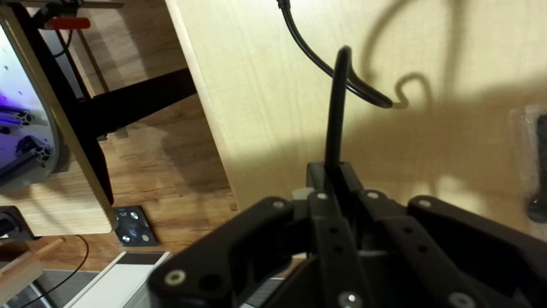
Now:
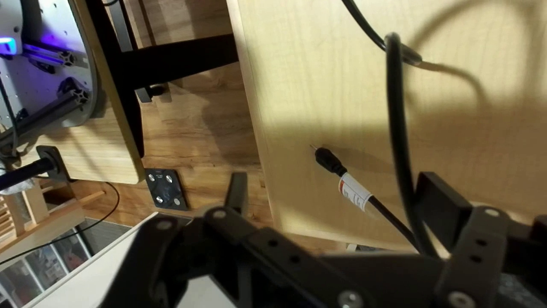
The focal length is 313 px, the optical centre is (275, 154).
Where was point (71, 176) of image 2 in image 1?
[35, 234]
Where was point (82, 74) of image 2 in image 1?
[41, 132]
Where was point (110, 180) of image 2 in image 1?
[79, 232]
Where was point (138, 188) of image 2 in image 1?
hidden
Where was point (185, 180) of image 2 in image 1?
[151, 214]
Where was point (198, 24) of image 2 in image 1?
[147, 58]
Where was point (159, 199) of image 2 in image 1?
[125, 238]
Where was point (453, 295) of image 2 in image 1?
on the gripper
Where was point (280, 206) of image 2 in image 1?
hidden
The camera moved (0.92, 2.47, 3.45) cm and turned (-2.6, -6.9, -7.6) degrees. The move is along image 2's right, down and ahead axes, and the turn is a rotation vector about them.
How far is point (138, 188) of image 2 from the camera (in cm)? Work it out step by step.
In image 1: hidden, so can't triangulate
Depth ≈ 210.5 cm
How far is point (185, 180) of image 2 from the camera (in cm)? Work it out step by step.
In image 1: (151, 214)
Lens distortion: small
Without the rotation = (151, 214) rotated by (2.6, 6.9, 7.6) degrees = (188, 184)
Disparity in y = 184 − 180 = 4 px, too small to triangulate
Depth ≈ 183.1 cm
